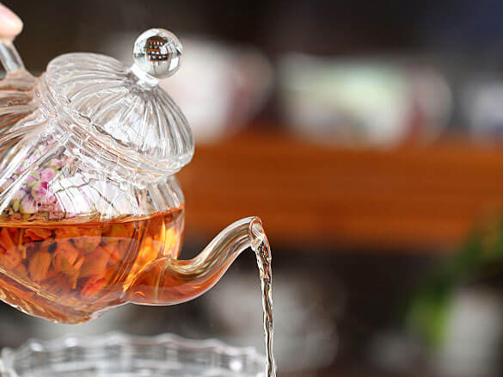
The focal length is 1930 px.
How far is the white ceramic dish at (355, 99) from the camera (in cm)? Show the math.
Opposite edges: (280, 94), (453, 107)
Real span ≈ 21.1 cm
Apparent span = √((453 - 280)² + (107 - 94)²) = 173 px
Depth = focal length · real span / apparent span = 1930 · 21.1 / 173 = 235.4 cm
